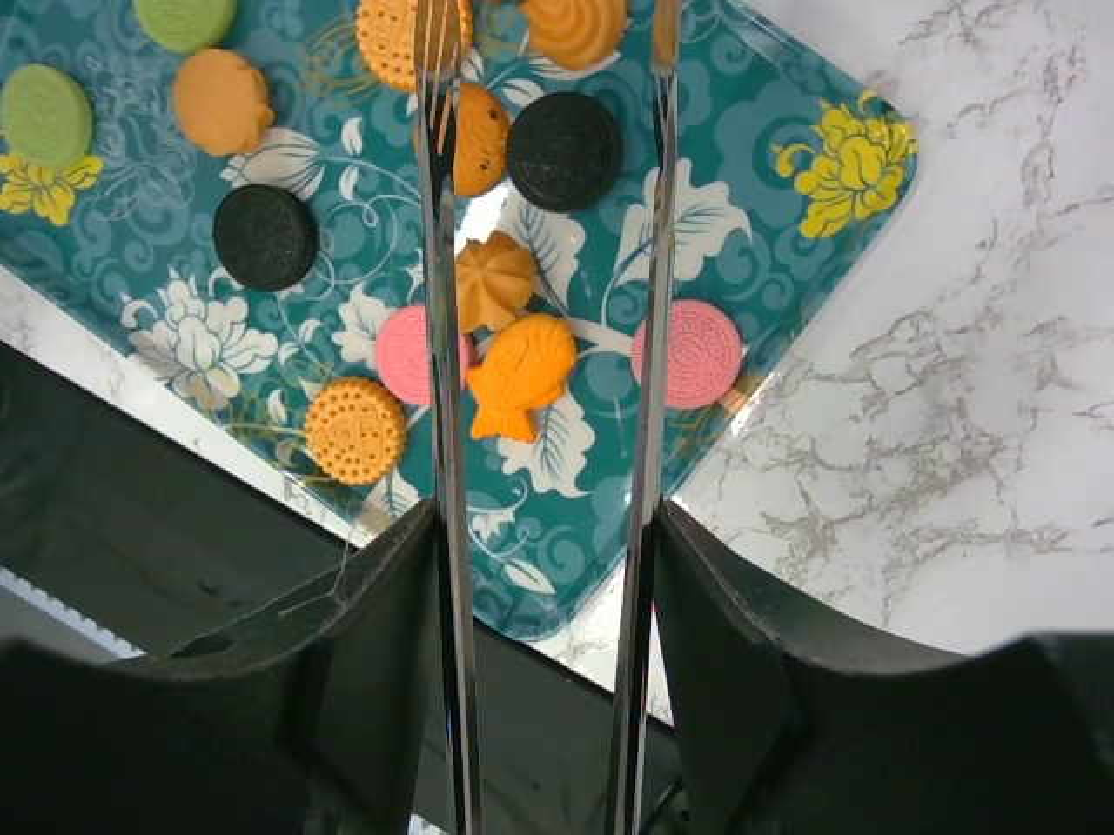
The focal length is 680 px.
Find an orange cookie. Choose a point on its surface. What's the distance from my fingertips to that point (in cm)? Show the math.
Where the fingertips would meet: at (544, 514), depth ≈ 14.9 cm
Orange cookie: at (354, 421), depth ≈ 30.4 cm
Ahead = object depth - fingertip depth = 30.4 - 14.9 = 15.5 cm
Right of the fingertips ≈ -8.7 cm
Down from the fingertips ≈ -1.9 cm
Distance = √(ahead² + right² + down²) = √(15.5² + (-8.7)² + (-1.9)²) = 17.9 cm
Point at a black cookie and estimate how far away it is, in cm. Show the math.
Location: (566, 140)
Edge pixels: (564, 93), (564, 211)
Size in pixels = 211 - 93 = 118 px
Physical size ≈ 4.4 cm
Depth = focal length · physical size / size in pixels = 680 · 4.4 / 118 = 25.4 cm
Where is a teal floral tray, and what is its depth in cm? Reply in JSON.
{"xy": [798, 160], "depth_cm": 26.1}
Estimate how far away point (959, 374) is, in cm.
27.0
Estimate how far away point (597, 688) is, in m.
0.326
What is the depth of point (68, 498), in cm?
35.4
